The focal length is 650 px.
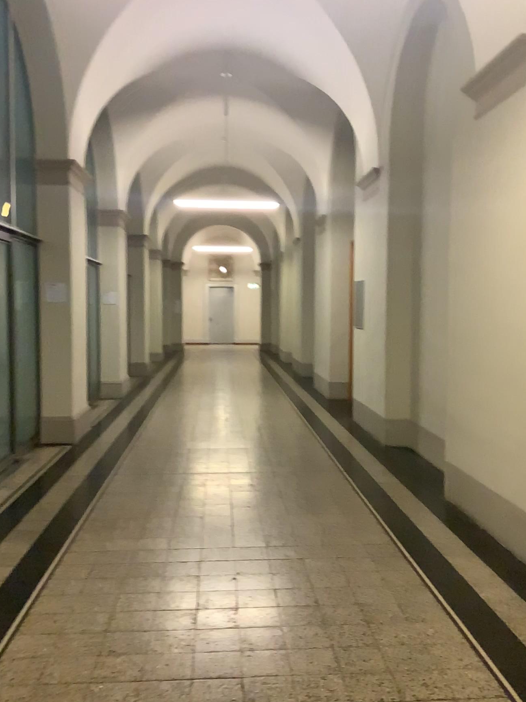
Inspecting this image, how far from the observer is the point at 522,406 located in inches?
149

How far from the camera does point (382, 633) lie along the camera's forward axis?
9.70 feet

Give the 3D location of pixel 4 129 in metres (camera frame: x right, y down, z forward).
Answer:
(-1.85, -1.59, 4.64)

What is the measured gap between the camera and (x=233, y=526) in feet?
14.3

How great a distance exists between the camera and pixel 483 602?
128 inches

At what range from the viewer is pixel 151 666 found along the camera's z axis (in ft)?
8.80

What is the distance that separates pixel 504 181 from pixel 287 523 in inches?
104

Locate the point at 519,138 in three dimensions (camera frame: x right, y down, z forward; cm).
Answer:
(153, -126, 383)

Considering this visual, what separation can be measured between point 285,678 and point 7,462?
318 centimetres

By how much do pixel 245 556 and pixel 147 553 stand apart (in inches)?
23.0

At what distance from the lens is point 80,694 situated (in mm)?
2496

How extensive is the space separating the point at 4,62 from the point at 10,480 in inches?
115

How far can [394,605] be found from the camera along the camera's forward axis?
10.6 ft

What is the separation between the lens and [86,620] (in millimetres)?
3065

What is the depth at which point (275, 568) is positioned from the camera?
3672mm

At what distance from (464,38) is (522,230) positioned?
1770 mm

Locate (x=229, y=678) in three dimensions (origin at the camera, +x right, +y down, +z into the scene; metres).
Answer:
(-0.13, 1.30, 2.60)
